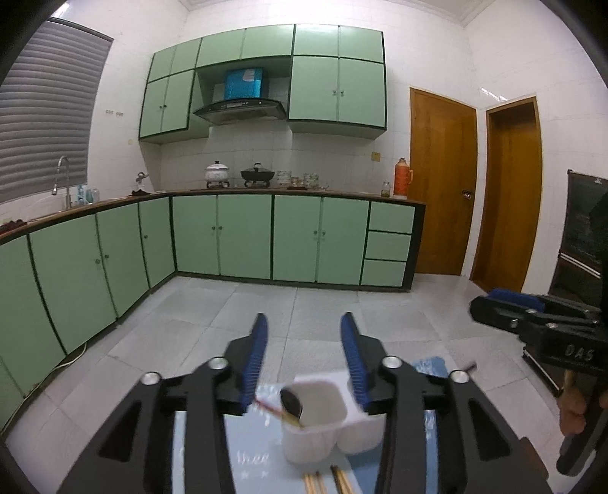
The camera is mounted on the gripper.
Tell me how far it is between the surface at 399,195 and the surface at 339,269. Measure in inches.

approximately 31.1 inches

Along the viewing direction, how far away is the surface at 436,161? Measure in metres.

approximately 1.975 metres

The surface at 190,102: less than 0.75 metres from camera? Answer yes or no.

no

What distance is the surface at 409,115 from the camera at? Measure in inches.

approximately 72.8 inches

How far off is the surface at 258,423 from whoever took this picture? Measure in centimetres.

approximately 28.8 centimetres

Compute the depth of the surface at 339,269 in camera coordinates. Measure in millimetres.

approximately 1845 millimetres

